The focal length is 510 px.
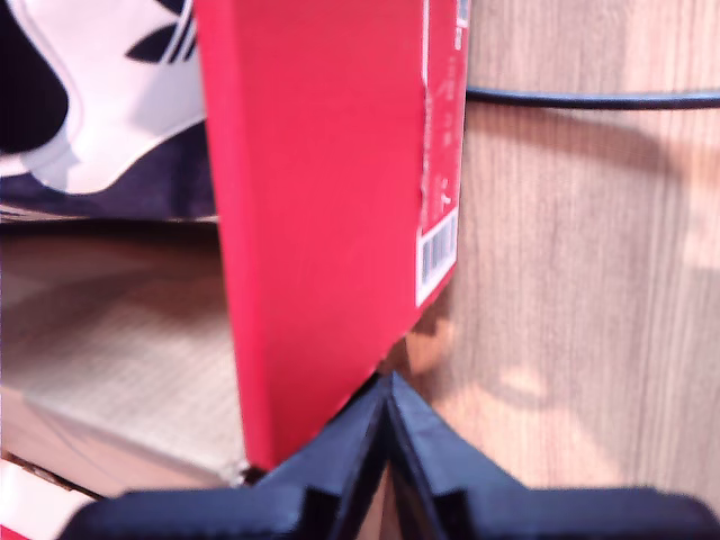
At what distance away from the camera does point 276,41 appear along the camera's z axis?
7.1cm

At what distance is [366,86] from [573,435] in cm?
15.0

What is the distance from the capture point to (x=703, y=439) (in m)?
0.167

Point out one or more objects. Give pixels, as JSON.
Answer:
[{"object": "white shoe tongue", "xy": [125, 79]}]

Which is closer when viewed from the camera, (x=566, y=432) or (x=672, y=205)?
(x=672, y=205)

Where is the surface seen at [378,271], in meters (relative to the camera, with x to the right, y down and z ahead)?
(0.001, -0.002, 0.116)

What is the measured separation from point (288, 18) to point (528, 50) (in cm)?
10.7

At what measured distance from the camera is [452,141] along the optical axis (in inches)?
5.97

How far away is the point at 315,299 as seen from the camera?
91mm

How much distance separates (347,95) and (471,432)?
156 mm

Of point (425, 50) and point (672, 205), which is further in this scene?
point (672, 205)

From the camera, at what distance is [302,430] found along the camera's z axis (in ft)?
0.304

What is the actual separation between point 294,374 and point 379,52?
0.209 ft

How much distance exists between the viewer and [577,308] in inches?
6.78

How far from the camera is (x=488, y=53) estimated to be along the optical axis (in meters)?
0.161

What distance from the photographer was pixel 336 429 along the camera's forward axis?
9.9 cm

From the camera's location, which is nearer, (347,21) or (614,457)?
(347,21)

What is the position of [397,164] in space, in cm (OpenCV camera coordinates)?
(0.6, -2.7, 11.6)
